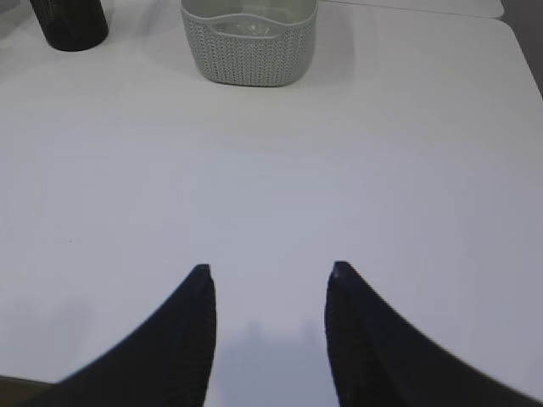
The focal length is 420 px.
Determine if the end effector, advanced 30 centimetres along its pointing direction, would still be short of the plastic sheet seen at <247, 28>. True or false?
True.
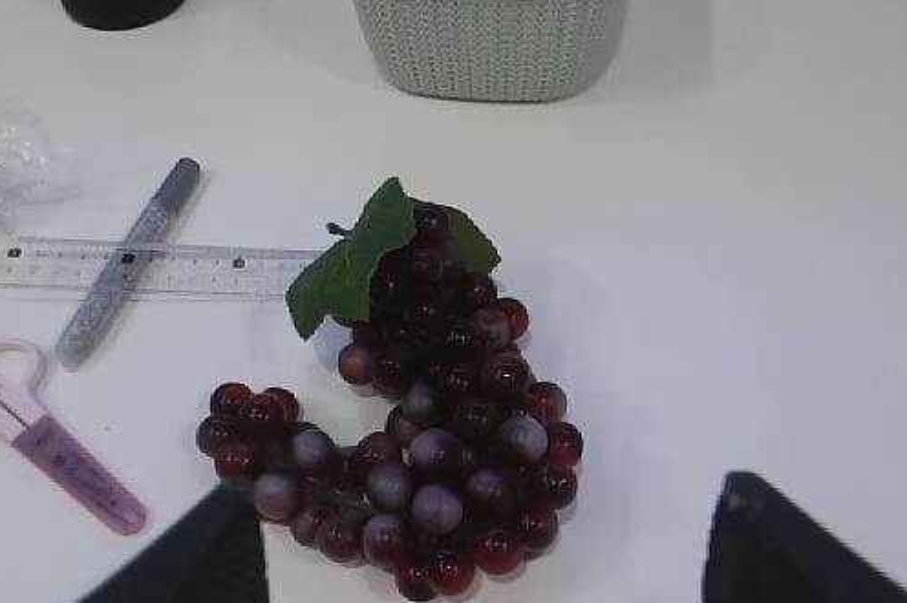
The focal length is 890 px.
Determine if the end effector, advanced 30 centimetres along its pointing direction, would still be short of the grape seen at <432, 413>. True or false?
False.
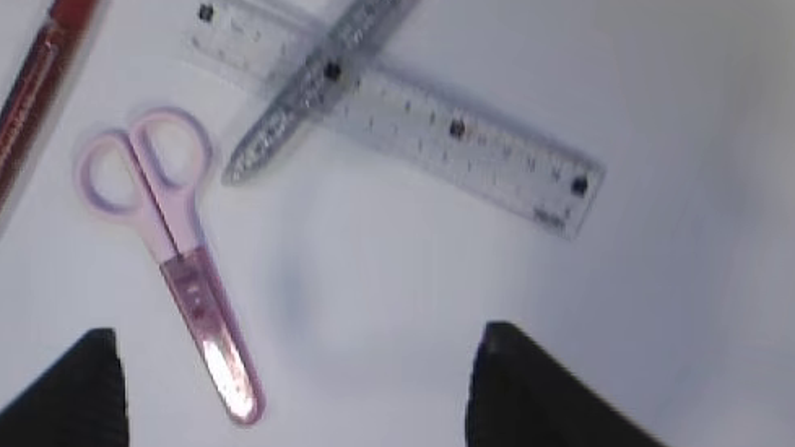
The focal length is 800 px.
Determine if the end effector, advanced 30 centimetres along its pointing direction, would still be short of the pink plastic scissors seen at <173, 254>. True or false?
False.
